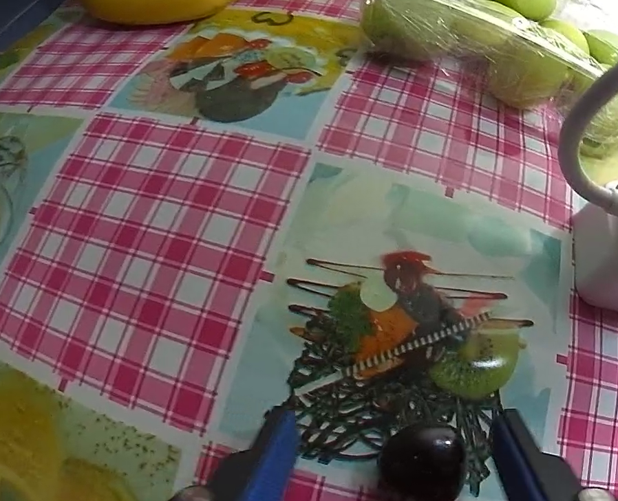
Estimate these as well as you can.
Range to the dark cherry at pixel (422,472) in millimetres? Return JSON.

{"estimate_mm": 104}

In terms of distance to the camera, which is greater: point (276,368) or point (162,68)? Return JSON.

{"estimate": "point (162,68)"}

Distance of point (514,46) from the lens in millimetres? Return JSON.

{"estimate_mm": 160}

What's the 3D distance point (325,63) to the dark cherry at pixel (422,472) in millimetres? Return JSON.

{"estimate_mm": 200}

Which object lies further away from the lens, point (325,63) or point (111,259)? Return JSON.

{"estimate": "point (325,63)"}

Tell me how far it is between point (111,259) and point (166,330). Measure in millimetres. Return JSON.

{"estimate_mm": 41}

